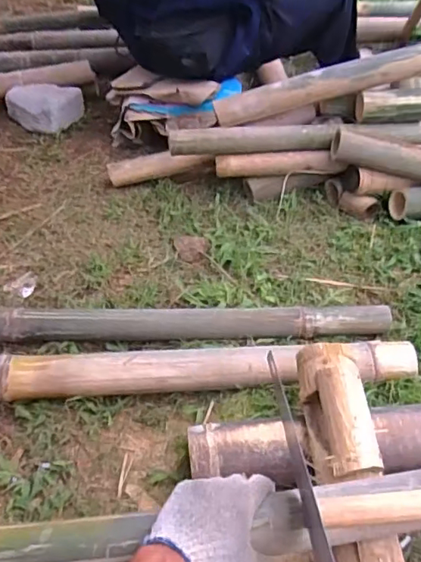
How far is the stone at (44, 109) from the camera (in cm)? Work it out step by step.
Opposite edges: (6, 108), (84, 108)
Actual size ≈ 23.6 cm
Size in the image = 84 - 6 = 78 px
Focal length ≈ 510 px
Depth = focal length * actual size / size in the image = 510 * 23.6 / 78 = 154.3 cm
